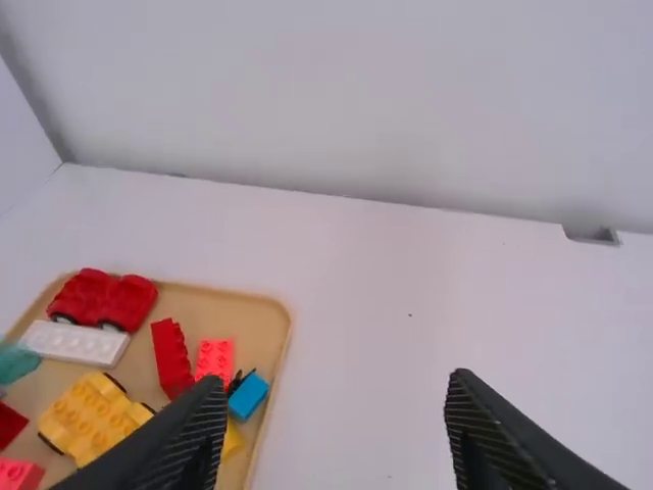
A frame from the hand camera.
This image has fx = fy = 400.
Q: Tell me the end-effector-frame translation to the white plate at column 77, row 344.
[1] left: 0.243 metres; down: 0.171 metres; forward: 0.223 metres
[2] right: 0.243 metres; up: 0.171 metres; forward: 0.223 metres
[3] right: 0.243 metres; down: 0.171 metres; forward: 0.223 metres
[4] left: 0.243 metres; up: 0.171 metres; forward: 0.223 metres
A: [1]
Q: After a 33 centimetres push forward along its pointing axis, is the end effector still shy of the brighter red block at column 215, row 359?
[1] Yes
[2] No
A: [2]
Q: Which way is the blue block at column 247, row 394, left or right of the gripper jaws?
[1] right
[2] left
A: [2]
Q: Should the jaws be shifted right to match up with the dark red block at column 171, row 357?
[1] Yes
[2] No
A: [2]
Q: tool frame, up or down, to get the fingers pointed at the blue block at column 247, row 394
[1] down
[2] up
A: [1]
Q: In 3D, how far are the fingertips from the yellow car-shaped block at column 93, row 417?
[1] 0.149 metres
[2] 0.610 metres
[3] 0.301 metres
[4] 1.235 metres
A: [3]
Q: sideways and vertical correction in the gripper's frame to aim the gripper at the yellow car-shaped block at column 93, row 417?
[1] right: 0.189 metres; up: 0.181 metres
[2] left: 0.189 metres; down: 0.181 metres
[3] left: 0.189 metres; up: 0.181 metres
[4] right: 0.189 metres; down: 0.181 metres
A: [2]
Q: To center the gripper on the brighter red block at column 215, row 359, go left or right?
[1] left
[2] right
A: [1]
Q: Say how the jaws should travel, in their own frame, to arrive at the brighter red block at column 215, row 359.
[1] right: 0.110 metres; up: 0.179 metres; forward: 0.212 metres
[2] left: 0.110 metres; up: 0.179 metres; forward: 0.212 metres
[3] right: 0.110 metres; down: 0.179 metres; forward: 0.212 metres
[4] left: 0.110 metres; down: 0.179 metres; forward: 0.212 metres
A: [4]
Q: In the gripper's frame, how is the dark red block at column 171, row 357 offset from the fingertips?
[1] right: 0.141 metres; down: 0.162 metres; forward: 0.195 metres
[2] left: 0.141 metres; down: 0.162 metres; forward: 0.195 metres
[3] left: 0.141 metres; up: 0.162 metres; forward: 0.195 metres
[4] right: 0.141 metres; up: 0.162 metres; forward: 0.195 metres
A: [2]
